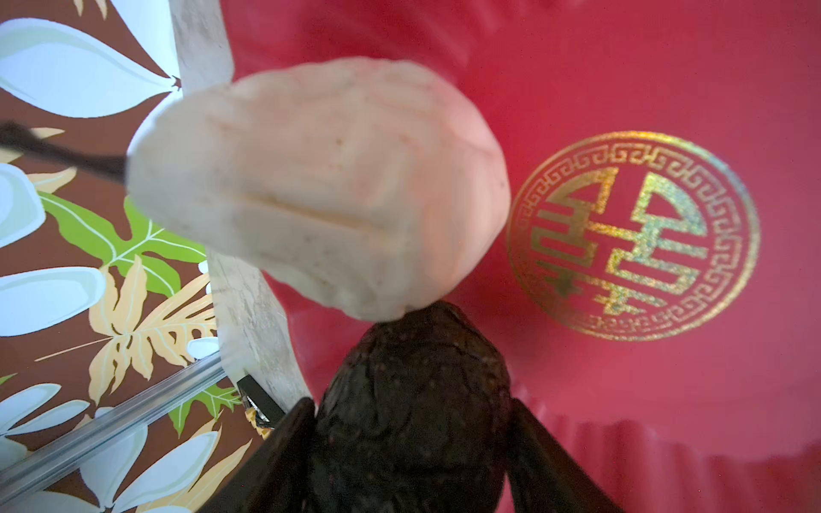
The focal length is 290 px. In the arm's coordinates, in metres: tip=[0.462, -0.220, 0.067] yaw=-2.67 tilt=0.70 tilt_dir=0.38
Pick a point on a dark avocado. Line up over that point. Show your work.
Dark avocado: pixel (413, 356)
Where the gripper would land: (406, 420)
Gap right in the picture ≈ 0.005 m
Gap up in the picture ≈ 0.029 m
Picture right, in the arm's axes = (cos(yaw), sin(yaw)) = (cos(-2.67), sin(-2.67)) = (-0.891, -0.454)
Picture up, in the arm's axes = (-sin(yaw), cos(yaw)) = (0.454, -0.891)
Move = gap right · picture right + gap up · picture up = 0.005 · (-0.891, -0.454) + 0.029 · (0.454, -0.891) = (0.009, -0.028) m
Target = tip + move = (0.462, -0.220) + (0.009, -0.028) = (0.471, -0.248) m
Distance to move = √(0.009² + (-0.028)²) = 0.029 m
Lined up to begin with (within 0.02 m)? 0.029 ≥ 0.02, so no
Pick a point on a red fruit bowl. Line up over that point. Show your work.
Red fruit bowl: pixel (666, 89)
Where the gripper would land: (406, 420)
Gap right in the picture ≈ 0.041 m
Gap up in the picture ≈ 0.090 m
Picture right, in the arm's axes = (cos(yaw), sin(yaw)) = (cos(-2.67), sin(-2.67)) = (-0.891, -0.454)
Picture up, in the arm's axes = (-sin(yaw), cos(yaw)) = (0.454, -0.891)
Move = gap right · picture right + gap up · picture up = 0.041 · (-0.891, -0.454) + 0.090 · (0.454, -0.891) = (0.004, -0.099) m
Target = tip + move = (0.462, -0.220) + (0.004, -0.099) = (0.466, -0.319) m
Distance to move = √(0.004² + (-0.099)²) = 0.099 m
Lined up to begin with (within 0.02 m)? 0.099 ≥ 0.02, so no
